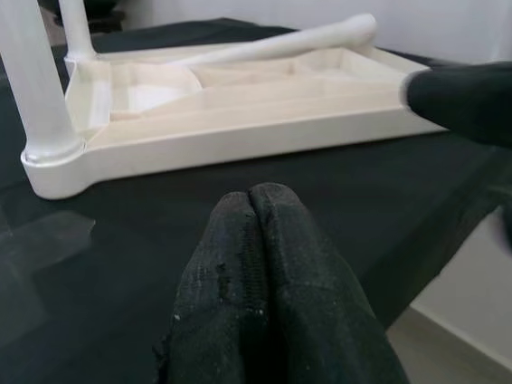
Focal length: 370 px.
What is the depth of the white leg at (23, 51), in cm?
23.9
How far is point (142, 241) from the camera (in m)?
0.252
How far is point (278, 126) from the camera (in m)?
0.319
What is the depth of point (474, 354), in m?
0.831
